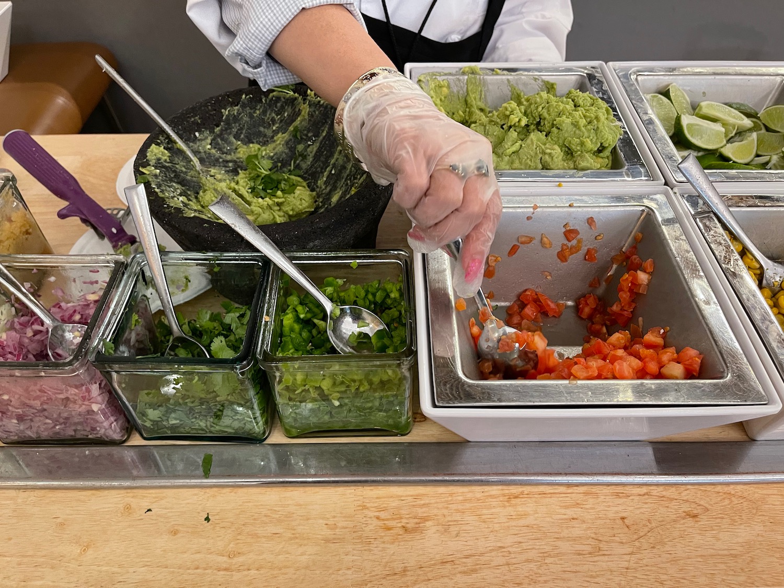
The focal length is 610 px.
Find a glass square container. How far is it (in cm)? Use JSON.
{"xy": [342, 376], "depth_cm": 39.5}
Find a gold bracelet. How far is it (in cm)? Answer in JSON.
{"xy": [347, 98], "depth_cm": 45.5}
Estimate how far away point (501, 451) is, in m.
0.437
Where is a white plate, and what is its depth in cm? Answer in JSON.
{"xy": [106, 247], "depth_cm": 53.7}
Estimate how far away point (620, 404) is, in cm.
38.3
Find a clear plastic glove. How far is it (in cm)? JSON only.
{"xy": [428, 169], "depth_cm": 39.2}
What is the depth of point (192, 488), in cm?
42.0
